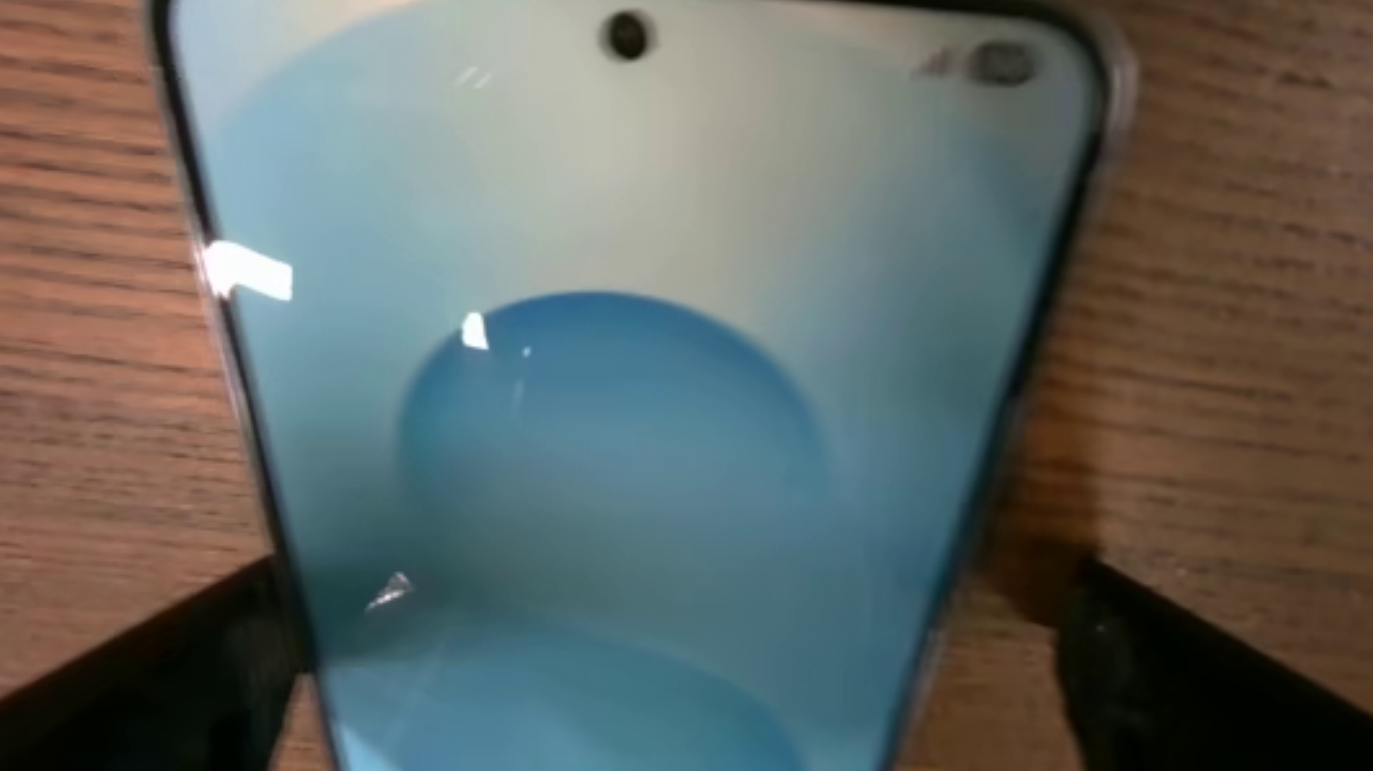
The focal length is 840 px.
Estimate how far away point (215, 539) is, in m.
0.097
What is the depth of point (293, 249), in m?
0.075
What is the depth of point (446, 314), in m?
0.076
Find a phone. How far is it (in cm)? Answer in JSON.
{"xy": [637, 203], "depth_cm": 7.2}
